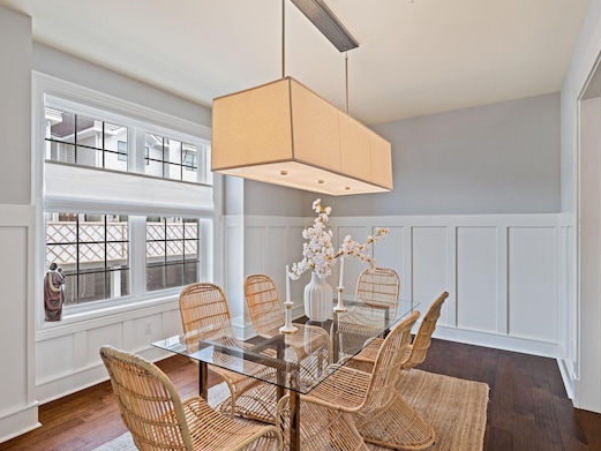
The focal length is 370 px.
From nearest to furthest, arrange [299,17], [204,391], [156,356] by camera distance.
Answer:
[204,391] → [299,17] → [156,356]

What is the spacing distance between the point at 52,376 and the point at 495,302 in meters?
4.11

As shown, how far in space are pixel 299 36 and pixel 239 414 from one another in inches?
101

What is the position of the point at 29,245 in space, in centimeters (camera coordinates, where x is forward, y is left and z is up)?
(226, 174, -13)

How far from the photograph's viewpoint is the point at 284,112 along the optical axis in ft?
5.32

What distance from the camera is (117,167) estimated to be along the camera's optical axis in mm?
3184

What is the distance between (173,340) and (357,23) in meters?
2.24

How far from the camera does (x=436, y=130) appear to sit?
4.30m

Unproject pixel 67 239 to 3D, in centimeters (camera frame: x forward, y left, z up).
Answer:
(284, 187, -11)

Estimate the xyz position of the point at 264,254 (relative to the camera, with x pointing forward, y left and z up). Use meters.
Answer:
(4.37, 0.44, -0.35)

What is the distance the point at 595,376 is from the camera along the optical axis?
2614mm

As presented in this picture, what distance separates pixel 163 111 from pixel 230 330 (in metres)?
2.24

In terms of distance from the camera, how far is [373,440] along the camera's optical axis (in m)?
2.19

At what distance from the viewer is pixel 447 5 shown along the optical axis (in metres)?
2.20

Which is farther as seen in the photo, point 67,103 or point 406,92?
point 406,92

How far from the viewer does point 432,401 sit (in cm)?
272

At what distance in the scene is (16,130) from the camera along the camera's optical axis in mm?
2209

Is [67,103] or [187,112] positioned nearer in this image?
[67,103]

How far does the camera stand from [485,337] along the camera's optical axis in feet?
13.1

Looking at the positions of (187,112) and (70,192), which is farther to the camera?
(187,112)

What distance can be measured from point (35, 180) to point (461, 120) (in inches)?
162

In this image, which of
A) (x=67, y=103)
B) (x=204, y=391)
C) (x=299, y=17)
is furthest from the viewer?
(x=67, y=103)

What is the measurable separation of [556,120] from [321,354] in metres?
3.46
